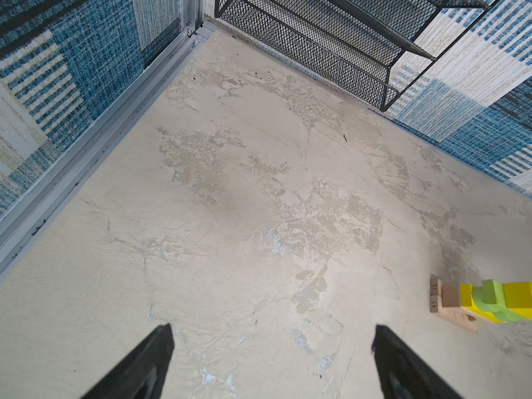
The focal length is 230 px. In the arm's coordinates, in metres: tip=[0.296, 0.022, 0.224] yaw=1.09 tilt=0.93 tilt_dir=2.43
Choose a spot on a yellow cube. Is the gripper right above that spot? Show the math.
Yellow cube: pixel (523, 294)
Going straight down, the gripper lands at: (219, 305)
Gap right in the picture ≈ 0.357 m
Gap up in the picture ≈ 0.010 m
Picture right, in the arm's axes = (cos(yaw), sin(yaw)) = (cos(1.09), sin(1.09)) = (0.462, 0.887)
Picture up, in the arm's axes = (-sin(yaw), cos(yaw)) = (-0.887, 0.462)
Move = gap right × picture right + gap up × picture up = 0.357 × (0.462, 0.887) + 0.010 × (-0.887, 0.462) = (0.156, 0.321) m
Target = tip + move = (0.296, 0.022) + (0.156, 0.321) = (0.452, 0.343) m
Length of the move = √(0.156² + 0.321²) = 0.357 m
Lined up (within 0.02 m)? 0.357 ≥ 0.02, so no
